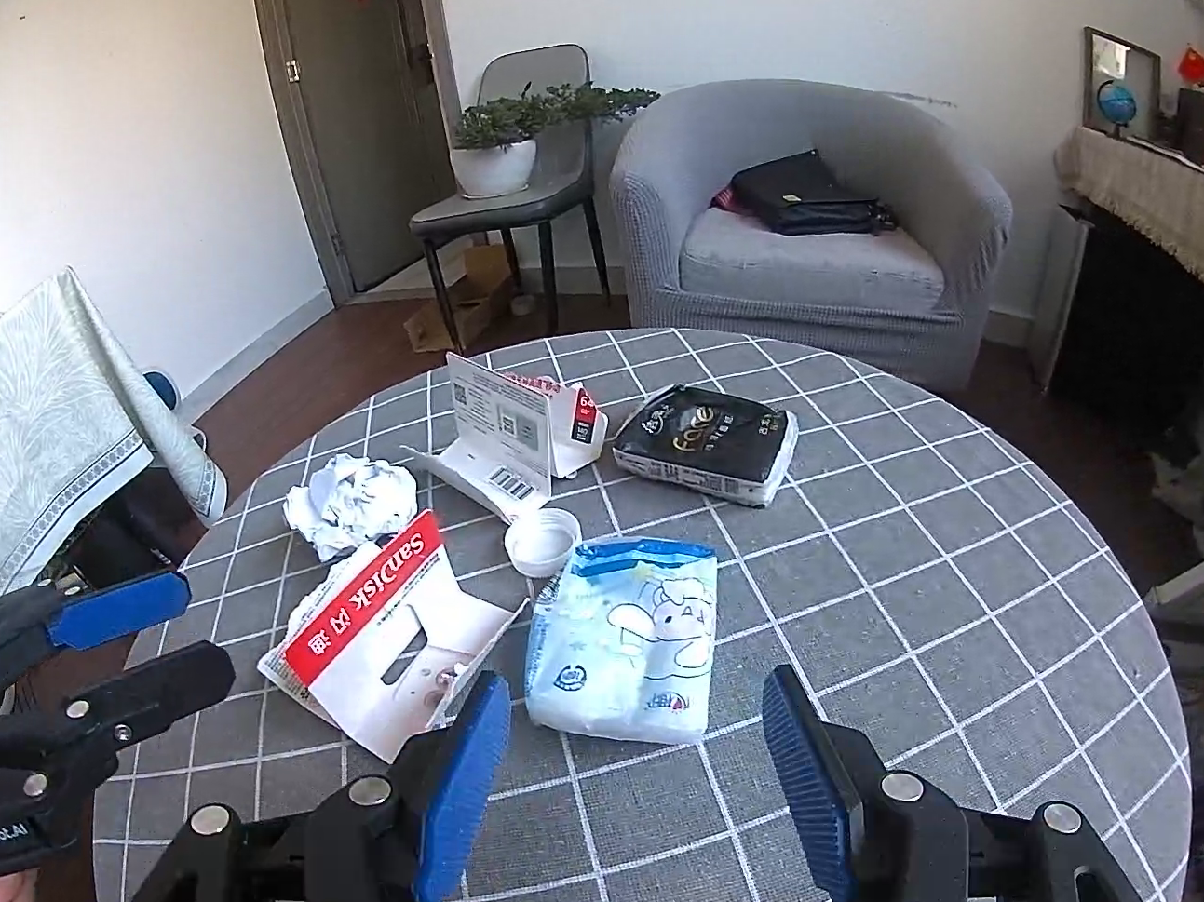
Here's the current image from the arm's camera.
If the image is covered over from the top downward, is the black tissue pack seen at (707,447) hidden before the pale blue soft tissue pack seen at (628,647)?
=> yes
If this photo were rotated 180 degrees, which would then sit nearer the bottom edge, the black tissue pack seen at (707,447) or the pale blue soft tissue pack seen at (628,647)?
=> the black tissue pack
